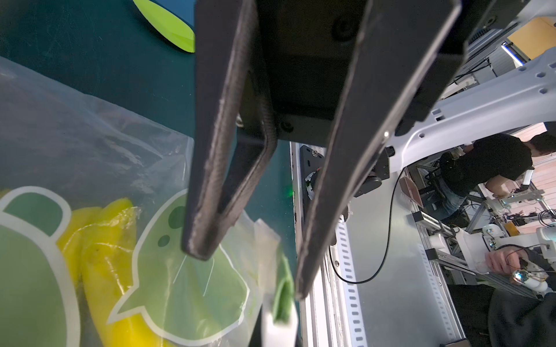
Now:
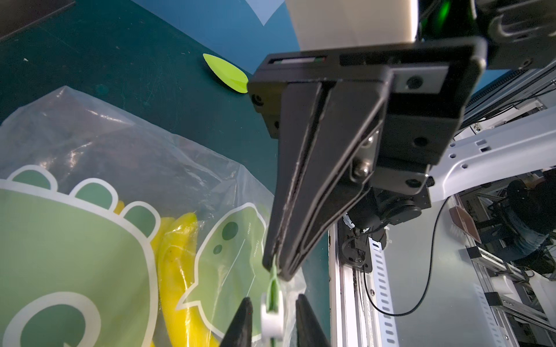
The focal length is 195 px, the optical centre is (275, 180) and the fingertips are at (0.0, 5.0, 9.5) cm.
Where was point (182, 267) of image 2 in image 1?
[114, 268]
